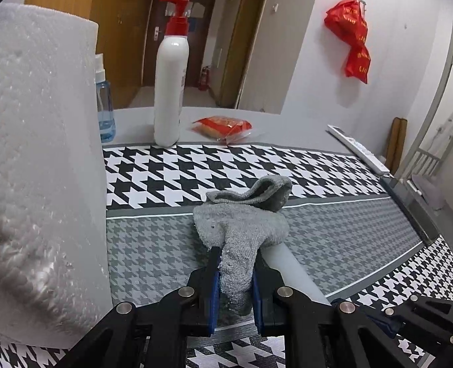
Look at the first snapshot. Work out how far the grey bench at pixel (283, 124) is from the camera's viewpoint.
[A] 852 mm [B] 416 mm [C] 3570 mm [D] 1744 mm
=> B
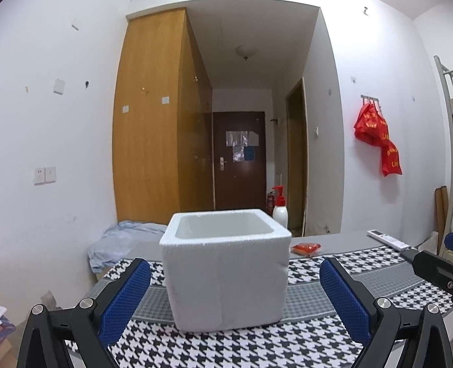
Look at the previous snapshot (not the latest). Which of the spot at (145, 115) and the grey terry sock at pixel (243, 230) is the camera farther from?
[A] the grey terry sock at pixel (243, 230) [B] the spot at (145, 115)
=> B
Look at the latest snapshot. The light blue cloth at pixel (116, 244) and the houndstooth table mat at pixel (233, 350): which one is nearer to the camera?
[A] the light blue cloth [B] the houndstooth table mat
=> B
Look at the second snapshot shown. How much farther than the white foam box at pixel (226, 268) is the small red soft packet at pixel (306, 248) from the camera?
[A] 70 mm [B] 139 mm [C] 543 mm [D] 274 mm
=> D
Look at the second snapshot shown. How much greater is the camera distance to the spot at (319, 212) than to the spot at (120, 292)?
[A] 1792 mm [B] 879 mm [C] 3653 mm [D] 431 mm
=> A
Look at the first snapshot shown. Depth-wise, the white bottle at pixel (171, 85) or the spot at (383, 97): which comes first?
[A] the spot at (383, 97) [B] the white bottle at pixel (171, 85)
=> B
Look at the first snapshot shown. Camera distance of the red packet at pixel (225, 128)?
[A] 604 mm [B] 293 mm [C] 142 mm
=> B
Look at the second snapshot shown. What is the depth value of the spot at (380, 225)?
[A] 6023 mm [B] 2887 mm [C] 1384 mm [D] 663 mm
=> C
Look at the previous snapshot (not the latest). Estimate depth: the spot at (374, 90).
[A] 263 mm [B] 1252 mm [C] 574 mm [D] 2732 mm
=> B
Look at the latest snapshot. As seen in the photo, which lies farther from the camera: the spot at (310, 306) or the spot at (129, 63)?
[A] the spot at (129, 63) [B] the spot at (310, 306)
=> A
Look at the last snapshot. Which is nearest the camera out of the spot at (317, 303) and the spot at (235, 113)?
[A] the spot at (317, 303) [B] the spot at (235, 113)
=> A
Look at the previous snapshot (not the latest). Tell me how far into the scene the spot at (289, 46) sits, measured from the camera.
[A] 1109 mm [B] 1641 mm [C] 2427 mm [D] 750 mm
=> A
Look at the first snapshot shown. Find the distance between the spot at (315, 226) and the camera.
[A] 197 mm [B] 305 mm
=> A
